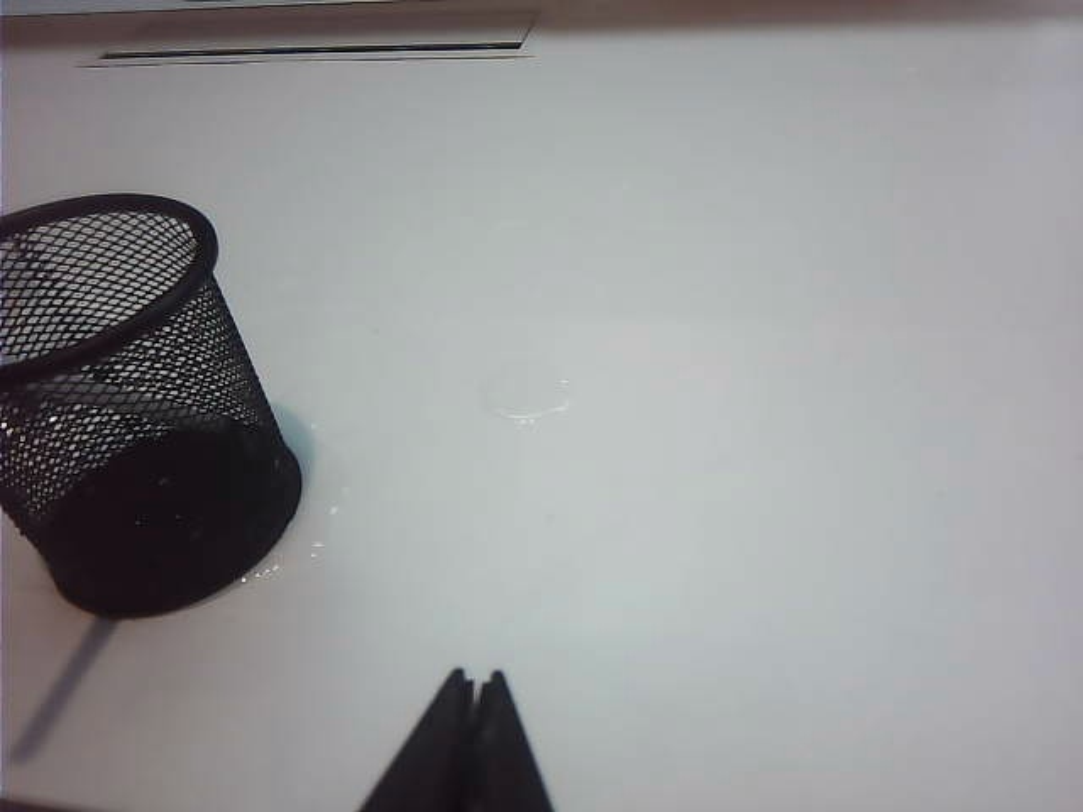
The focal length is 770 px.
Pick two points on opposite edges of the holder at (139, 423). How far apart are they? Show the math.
Actual span ≈ 13.0 cm
Edges: (47, 203), (193, 604)
Apparent span = √((193 - 47)² + (604 - 203)²) = 427 px
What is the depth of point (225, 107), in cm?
55.2
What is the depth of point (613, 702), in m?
0.209
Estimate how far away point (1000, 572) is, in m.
0.229
